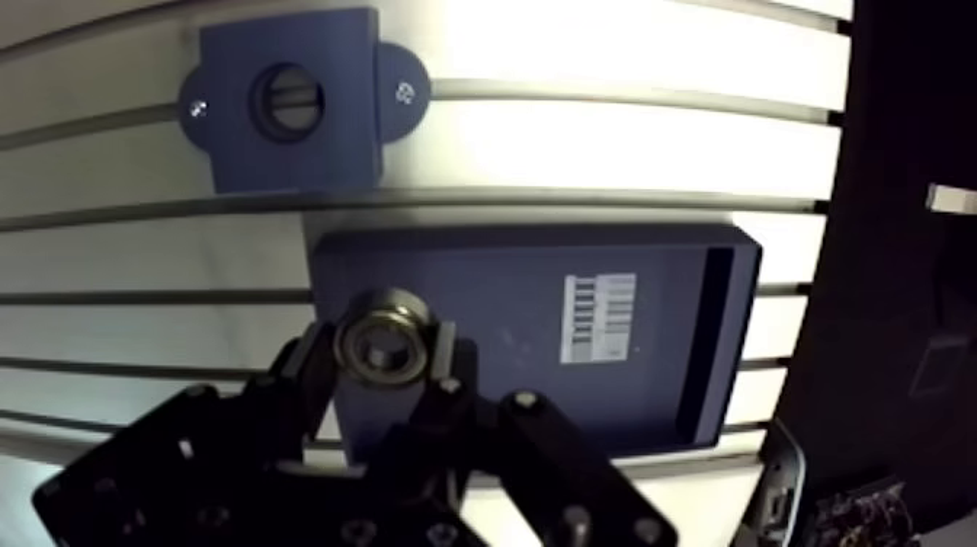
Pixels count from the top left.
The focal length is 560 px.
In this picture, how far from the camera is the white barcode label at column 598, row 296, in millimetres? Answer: 273 millimetres
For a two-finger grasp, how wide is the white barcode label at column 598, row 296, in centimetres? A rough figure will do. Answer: 4 centimetres
